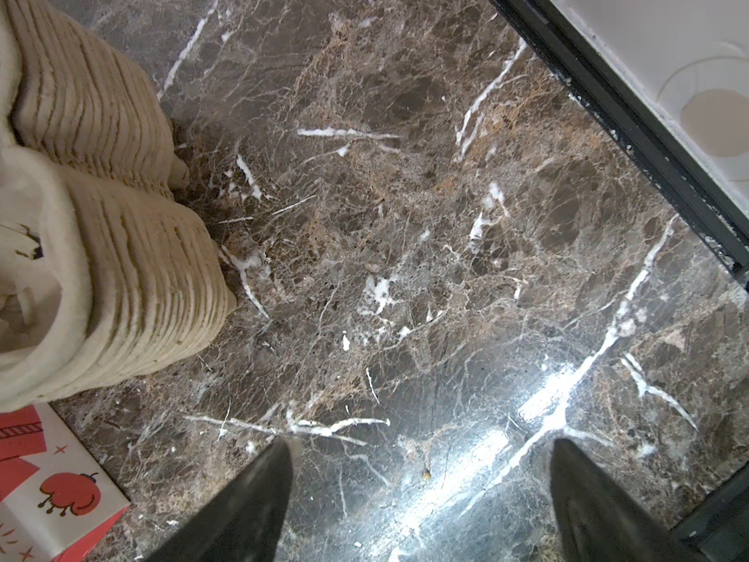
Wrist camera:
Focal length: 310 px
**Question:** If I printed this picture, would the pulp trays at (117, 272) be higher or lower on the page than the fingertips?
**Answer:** The pulp trays at (117, 272) is higher in the picture.

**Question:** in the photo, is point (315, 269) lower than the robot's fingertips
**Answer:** No.

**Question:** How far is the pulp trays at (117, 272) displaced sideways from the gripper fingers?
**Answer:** 14.5 centimeters left, more or less.

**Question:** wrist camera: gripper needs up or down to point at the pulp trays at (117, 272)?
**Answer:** It's up.

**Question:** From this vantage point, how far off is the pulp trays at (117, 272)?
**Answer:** 14.9 centimeters from the camera.

